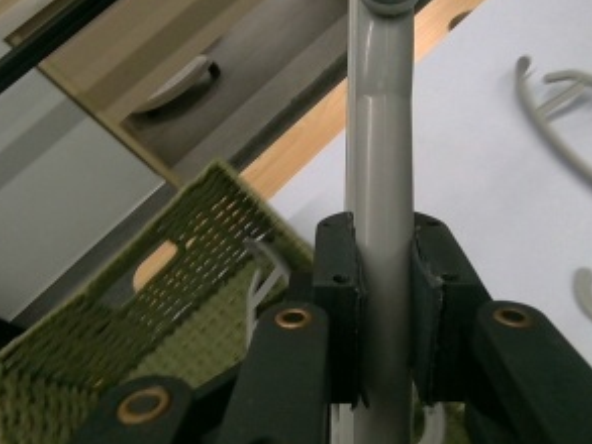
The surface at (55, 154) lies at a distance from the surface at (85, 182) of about 0.120 m.
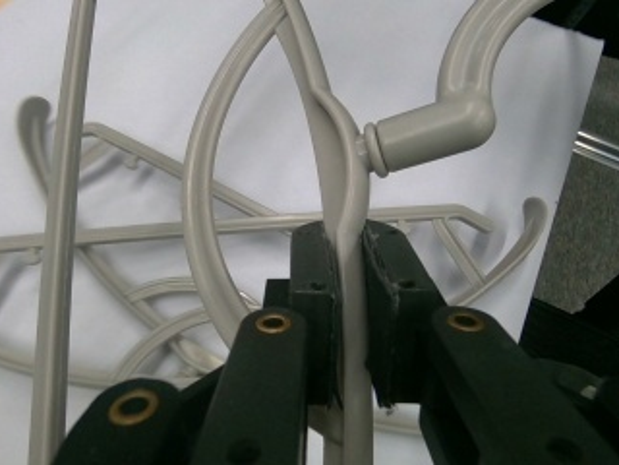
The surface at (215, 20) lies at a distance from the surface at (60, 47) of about 0.134 m.
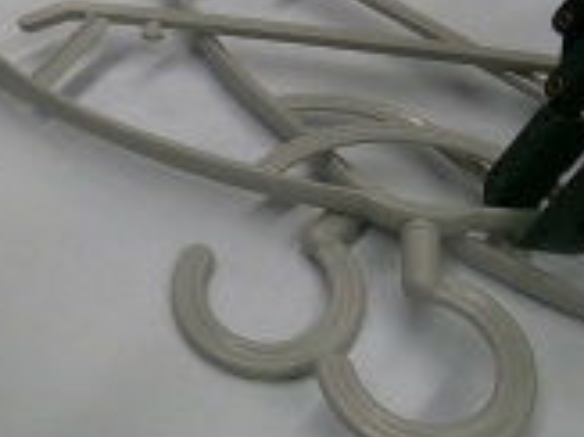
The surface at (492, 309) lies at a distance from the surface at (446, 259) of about 0.040 m.
